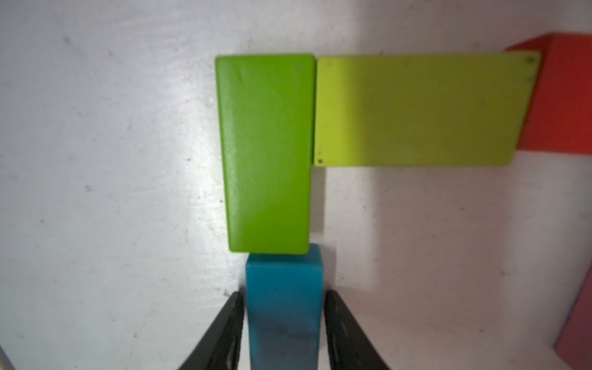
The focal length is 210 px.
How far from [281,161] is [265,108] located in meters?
0.016

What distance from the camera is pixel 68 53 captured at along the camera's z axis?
0.238ft

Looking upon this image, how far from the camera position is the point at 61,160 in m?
0.083

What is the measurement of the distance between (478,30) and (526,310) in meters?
0.114

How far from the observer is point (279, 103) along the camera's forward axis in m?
0.064

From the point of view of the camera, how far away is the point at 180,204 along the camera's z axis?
8.7cm

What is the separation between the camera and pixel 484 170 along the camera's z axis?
0.260 ft

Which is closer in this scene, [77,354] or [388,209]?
[388,209]

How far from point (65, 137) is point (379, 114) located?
0.115 meters

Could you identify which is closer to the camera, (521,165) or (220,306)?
(521,165)

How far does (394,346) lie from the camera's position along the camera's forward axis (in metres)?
0.103

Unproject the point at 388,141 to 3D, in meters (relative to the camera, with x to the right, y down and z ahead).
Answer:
(0.032, -0.013, 0.065)

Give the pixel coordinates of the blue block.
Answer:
[284, 272]

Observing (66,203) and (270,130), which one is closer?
(270,130)

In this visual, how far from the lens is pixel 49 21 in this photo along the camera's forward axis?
0.230 ft

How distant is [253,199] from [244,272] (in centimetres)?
4.1

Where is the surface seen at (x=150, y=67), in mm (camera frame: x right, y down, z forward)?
(-48, -38, 73)

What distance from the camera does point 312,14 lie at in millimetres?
66
